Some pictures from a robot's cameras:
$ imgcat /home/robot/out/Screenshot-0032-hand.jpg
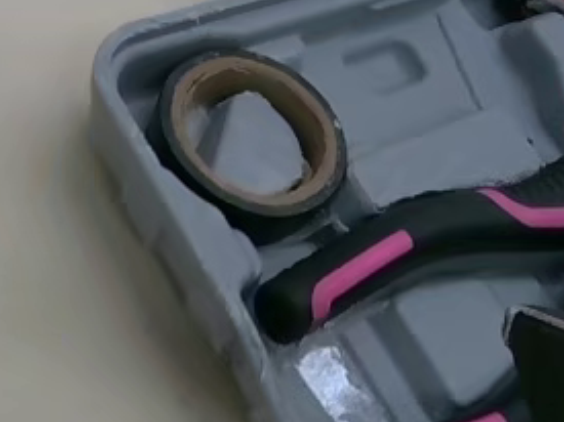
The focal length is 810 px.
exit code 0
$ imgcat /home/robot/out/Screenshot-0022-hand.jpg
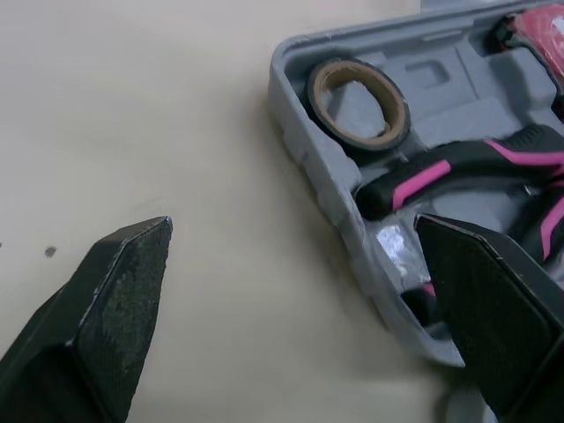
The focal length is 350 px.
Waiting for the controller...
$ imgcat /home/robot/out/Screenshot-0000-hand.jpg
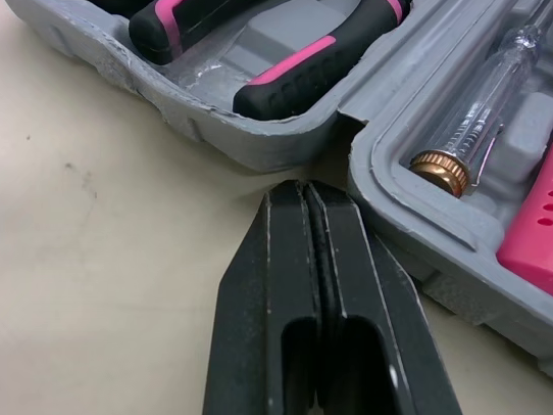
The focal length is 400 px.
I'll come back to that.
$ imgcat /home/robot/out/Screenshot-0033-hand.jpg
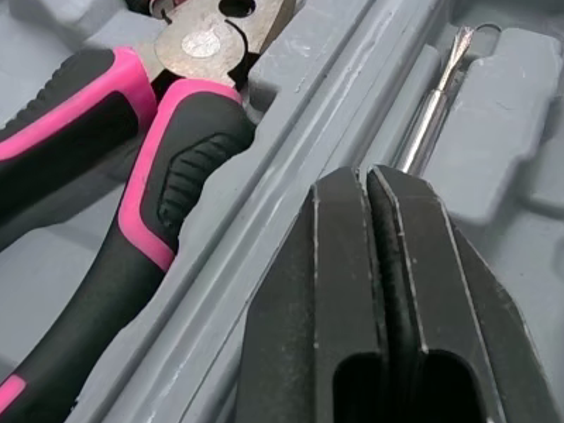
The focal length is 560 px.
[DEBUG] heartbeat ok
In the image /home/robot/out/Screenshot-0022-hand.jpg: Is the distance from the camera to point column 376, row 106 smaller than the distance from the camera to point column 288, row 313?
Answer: no
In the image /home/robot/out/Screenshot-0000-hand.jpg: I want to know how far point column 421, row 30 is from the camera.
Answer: Approximately 10.2 centimeters.
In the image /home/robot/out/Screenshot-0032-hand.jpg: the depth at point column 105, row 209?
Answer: Point column 105, row 209 sits about 17.0 centimeters away.
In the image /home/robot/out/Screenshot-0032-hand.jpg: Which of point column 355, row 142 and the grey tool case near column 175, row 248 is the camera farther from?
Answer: Point column 355, row 142, by depth.
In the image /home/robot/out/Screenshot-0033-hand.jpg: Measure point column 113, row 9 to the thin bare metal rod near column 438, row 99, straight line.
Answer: That's roughly 8.7 centimeters.
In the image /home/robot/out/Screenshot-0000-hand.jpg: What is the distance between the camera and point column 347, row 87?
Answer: Looks like 8.7 centimeters.
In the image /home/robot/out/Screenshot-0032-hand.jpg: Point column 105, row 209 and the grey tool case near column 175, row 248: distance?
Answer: Close to 2.0 centimeters.
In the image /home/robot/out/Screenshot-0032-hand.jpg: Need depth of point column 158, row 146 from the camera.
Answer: It's roughly 17.1 centimeters from the lens.
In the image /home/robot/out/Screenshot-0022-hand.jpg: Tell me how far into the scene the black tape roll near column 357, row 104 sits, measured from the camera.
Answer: Roughly 13.5 centimeters.
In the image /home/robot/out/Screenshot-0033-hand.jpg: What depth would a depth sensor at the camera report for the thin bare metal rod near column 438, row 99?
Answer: It's 12.5 centimeters away.
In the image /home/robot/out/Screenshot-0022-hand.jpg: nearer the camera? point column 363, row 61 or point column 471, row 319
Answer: Point column 471, row 319, I think.
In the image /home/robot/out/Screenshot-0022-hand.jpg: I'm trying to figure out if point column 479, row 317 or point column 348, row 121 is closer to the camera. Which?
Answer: point column 479, row 317
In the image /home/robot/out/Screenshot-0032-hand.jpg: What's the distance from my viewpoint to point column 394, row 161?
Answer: Around 18.9 centimeters.
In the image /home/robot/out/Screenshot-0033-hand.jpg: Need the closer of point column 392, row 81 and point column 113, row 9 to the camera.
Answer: Going with point column 392, row 81.
